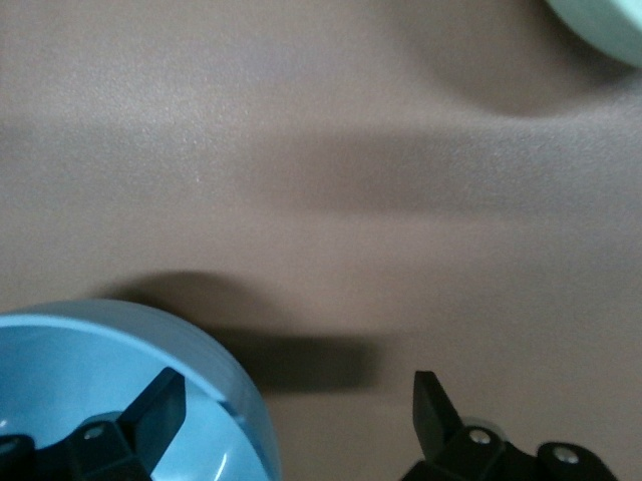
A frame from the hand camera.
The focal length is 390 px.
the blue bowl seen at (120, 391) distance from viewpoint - 167 millimeters.
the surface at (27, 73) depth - 139 millimeters.
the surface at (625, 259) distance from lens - 153 millimeters.
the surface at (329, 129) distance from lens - 142 millimeters.
